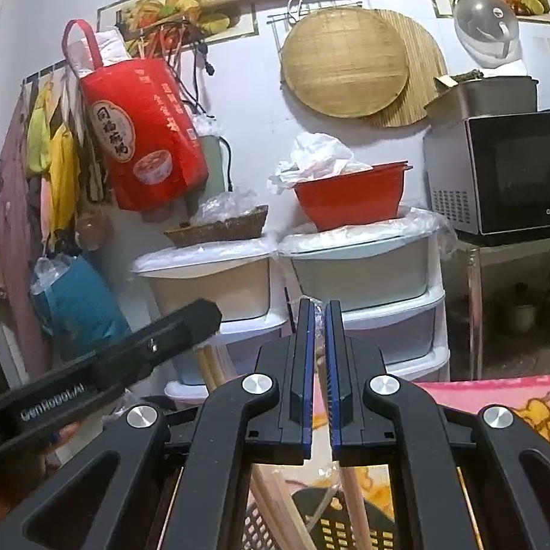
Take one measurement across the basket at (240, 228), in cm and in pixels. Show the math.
Actual size ≈ 23.3 cm
Edges: (172, 242), (266, 220)
Size in pixels = √((266 − 172)² + (242 − 220)²) = 97 px
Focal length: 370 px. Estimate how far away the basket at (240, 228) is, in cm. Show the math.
Distance = focal length × actual size / size in pixels = 370 × 23.3 / 97 = 88.9 cm
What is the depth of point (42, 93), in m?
1.010
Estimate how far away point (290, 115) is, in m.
1.082
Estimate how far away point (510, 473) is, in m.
0.049
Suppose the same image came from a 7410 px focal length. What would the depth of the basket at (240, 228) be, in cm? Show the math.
Distance = focal length × actual size / size in pixels = 7410 × 23.3 / 97 = 1779.9 cm
